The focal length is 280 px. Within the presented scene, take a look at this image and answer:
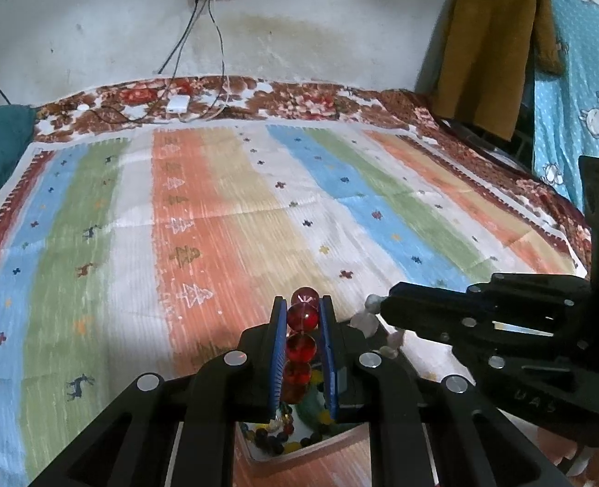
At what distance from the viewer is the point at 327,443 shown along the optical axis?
14.6 cm

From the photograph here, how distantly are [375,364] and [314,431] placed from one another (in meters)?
0.18

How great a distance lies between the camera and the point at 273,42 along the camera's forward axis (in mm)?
906

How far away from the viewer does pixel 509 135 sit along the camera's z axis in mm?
864

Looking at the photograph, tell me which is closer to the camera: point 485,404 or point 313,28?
point 485,404

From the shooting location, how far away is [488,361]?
0.08 metres

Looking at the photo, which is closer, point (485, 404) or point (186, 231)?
point (485, 404)

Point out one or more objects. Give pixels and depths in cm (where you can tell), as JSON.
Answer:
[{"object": "small box", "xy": [297, 436], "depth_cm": 20.1}, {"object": "multicoloured bead bracelet", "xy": [272, 433]}, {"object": "red bead bracelet", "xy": [300, 346]}, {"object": "white charger", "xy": [179, 104], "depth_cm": 78.3}, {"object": "striped bedspread", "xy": [214, 219], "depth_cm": 41.6}]

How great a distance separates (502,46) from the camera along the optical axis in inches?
28.26

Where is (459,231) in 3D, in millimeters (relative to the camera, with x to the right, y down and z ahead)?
(328, -23, 515)

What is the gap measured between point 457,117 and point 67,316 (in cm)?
152.0

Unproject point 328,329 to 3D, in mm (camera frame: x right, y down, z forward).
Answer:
(10, 29, 92)

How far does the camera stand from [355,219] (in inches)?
18.68

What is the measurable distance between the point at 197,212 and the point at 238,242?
95mm

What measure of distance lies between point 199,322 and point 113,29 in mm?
1055

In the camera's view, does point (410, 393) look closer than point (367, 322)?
Yes

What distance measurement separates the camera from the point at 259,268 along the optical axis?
0.36 metres

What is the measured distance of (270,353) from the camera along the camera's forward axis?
0.08m
